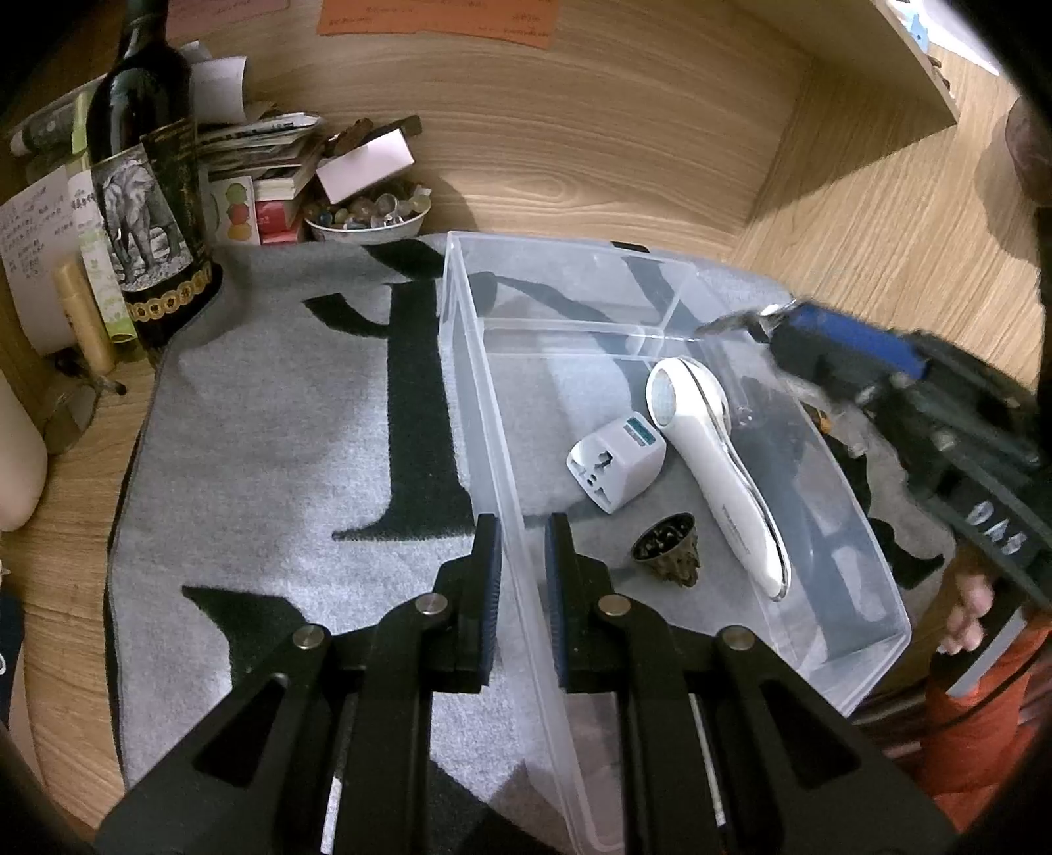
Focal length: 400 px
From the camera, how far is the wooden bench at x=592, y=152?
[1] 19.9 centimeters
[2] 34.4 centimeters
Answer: [2] 34.4 centimeters
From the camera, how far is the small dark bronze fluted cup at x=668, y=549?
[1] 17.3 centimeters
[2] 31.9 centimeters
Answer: [1] 17.3 centimeters
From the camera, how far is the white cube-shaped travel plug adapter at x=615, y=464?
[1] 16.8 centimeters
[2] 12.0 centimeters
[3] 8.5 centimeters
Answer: [1] 16.8 centimeters
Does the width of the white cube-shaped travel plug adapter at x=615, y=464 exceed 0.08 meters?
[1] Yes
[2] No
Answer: [2] No
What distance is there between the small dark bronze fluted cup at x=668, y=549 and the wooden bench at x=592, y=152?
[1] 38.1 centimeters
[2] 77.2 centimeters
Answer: [1] 38.1 centimeters
